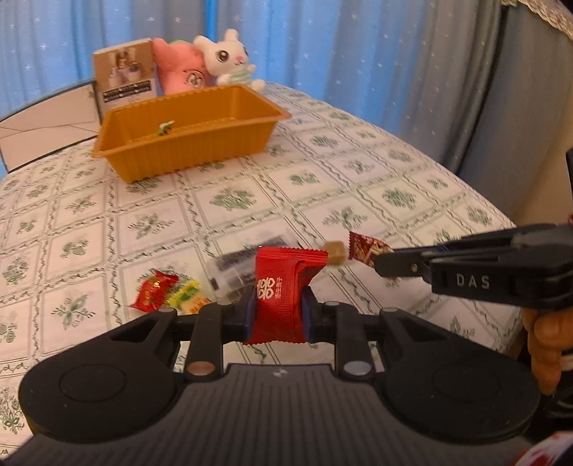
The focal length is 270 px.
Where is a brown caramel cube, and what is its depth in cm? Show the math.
Location: (336, 250)
Edge pixels: (332, 240), (339, 266)
Span in pixels = sqrt((339 - 332)^2 + (266 - 240)^2) = 27 px
Real span: about 2.6 cm
Distance from the camera = focal length * real span / span in pixels = 270 * 2.6 / 27 = 26.0 cm
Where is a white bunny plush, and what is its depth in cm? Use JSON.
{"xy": [229, 59], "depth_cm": 50.8}
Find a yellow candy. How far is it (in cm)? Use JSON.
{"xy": [188, 297], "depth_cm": 20.6}
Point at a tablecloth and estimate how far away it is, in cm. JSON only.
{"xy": [358, 186], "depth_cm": 35.4}
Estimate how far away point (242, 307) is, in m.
0.105
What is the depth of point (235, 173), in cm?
35.9
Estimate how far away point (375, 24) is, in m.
0.702
